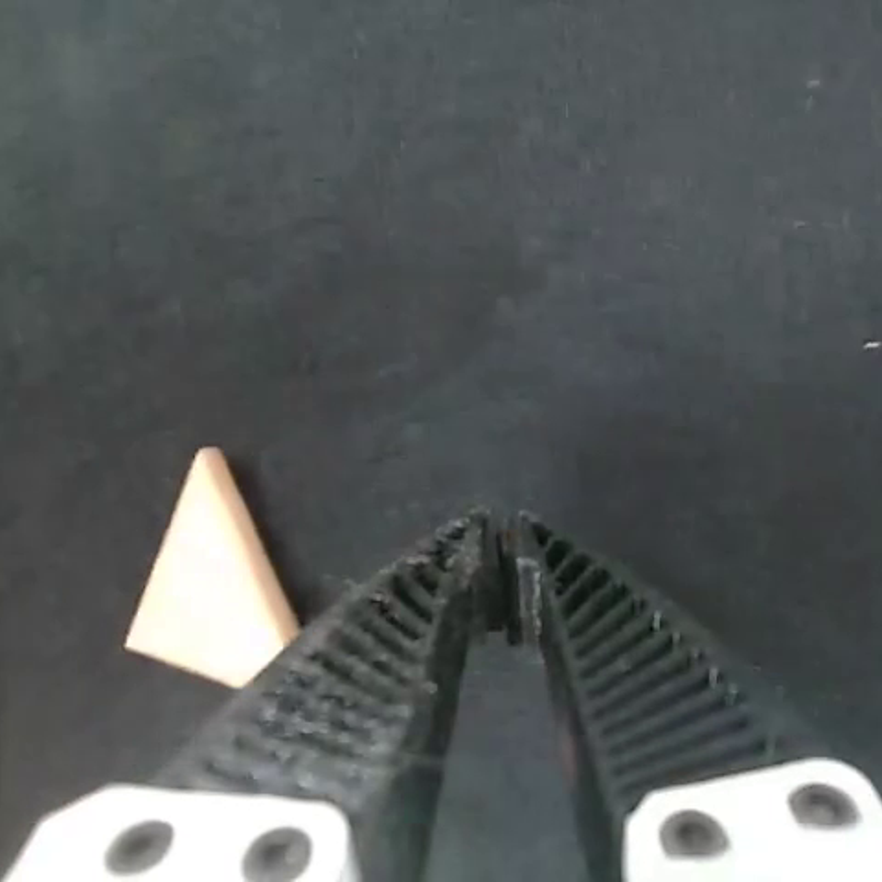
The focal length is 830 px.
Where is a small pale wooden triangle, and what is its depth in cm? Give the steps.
Position in the image: (212, 579)
Edges: (160, 544), (284, 590)
Span in the image = √((284 − 160)² + (590 − 544)²) = 132 px
Real span ≈ 2.3 cm
Distance from the camera = focal length × real span / span in the image = 830 × 2.3 / 132 = 14.5 cm
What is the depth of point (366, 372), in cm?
14.9
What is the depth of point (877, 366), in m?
0.15
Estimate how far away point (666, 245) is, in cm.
14.8
